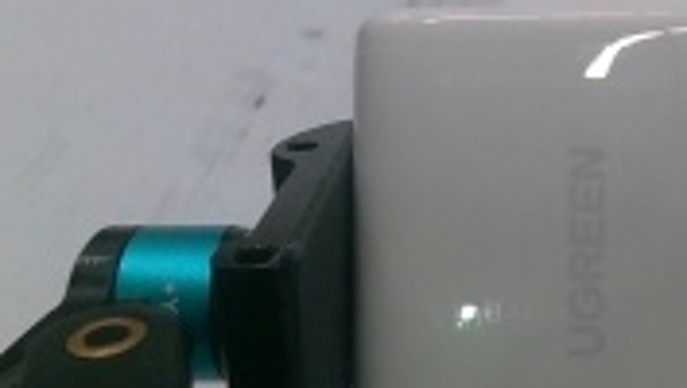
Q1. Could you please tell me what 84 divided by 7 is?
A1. It's 12.

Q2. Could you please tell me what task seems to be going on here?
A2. A glossy, pale branded object seems to be held or positioned right against a dark mechanical part, though the exact task isn't clear.

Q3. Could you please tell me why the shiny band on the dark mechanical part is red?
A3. It's actually teal, not red.

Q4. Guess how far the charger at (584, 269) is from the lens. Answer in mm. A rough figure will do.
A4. ~84 mm.

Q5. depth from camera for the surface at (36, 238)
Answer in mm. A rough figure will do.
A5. ~299 mm.

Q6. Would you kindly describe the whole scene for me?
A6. A glossy, pale grey or white object with rounded edges and grey lettering fills the right side of the view. To its left is a dark mechanical assembly with a shiny coloured band and a brass-coloured ring, set against a plain, light surface with a few faint marks.

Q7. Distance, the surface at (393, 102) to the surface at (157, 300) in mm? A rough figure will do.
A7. ~32 mm.

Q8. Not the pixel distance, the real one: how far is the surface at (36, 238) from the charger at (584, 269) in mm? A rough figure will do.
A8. ~248 mm.

